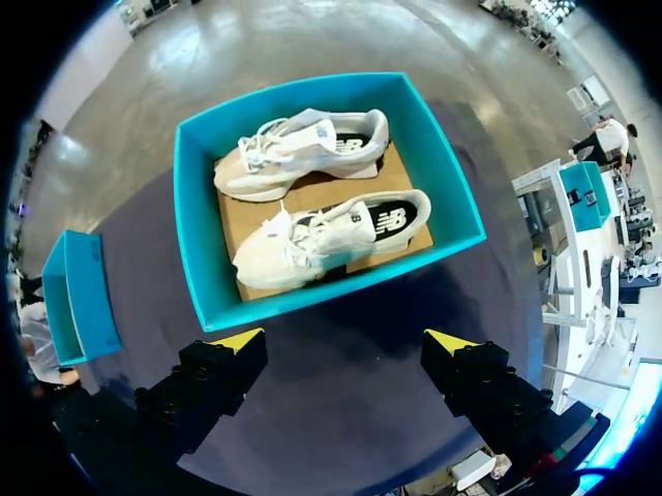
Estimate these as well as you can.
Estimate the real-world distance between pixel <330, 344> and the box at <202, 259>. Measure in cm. Best guess: 24.3 centimeters.
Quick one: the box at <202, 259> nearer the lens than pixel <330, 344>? yes
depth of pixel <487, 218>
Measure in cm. Somewhere near 40.9 centimeters.
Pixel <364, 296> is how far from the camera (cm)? Depth: 36.1 centimeters.
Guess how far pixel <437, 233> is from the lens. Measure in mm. It's about 356 millimeters away.
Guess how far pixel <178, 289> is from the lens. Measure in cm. I'd estimate 31.9 centimeters.
